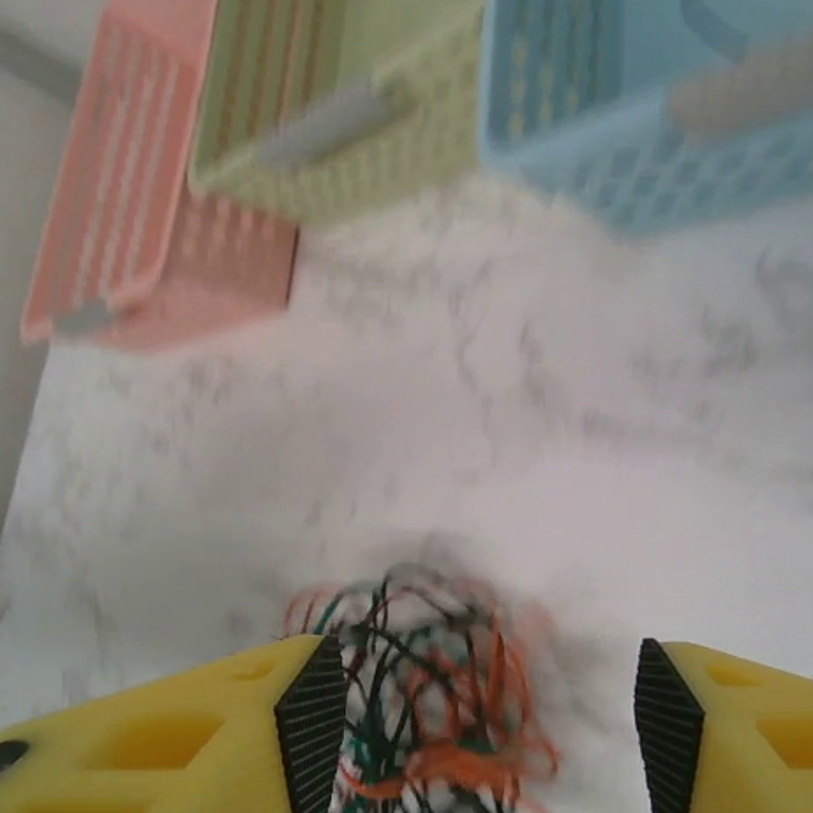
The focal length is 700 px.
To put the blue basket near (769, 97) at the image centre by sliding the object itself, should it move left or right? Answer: left
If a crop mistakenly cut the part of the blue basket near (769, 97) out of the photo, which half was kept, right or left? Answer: left
